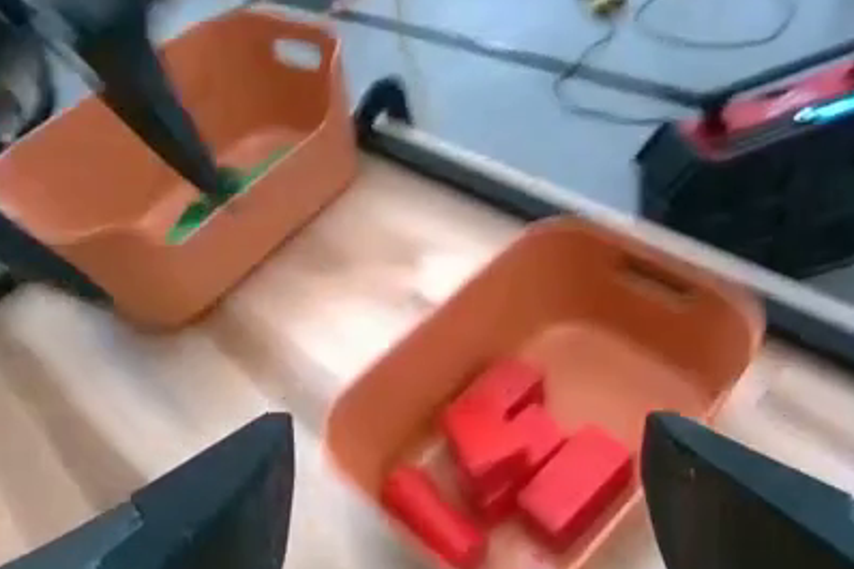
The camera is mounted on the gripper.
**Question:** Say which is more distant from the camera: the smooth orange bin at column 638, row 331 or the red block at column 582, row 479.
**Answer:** The smooth orange bin.

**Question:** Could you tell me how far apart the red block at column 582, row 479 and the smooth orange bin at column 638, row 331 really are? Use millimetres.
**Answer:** ~115 millimetres.

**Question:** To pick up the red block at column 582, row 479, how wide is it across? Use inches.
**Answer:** ~1.4 inches.

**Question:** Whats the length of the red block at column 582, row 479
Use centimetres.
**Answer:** ~6.5 centimetres.

